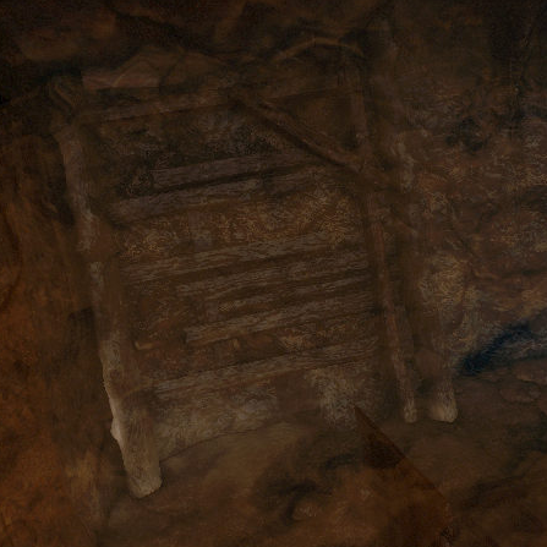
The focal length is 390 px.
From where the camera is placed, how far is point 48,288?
3.42m

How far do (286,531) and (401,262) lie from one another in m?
2.90

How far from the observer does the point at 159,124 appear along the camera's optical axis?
187 inches

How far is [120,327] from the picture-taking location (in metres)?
4.07

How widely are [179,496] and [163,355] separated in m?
1.59

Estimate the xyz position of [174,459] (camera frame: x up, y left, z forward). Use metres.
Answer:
(-2.26, 1.22, 4.80)

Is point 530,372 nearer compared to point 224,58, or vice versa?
point 224,58

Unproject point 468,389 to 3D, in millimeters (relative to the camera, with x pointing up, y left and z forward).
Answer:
(-1505, -2518, 5258)

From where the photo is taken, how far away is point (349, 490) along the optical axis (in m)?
3.53

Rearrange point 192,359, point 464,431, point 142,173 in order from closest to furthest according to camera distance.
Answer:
point 464,431 → point 142,173 → point 192,359

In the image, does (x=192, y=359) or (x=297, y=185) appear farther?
(x=192, y=359)

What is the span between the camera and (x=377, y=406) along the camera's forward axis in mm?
4746

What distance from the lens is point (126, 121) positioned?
404 cm

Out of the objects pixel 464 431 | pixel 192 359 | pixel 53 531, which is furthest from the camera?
pixel 192 359

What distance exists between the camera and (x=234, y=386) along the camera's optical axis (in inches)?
176

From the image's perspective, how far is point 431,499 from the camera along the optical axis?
202 centimetres

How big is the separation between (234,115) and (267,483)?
4.24m

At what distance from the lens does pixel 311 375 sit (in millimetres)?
4640

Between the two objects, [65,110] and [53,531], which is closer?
[53,531]

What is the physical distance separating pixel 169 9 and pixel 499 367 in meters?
5.83

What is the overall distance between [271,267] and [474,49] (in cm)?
352

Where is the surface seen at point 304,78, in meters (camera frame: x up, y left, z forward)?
(2.13, -0.33, 4.23)

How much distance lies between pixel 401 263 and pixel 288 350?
166 cm
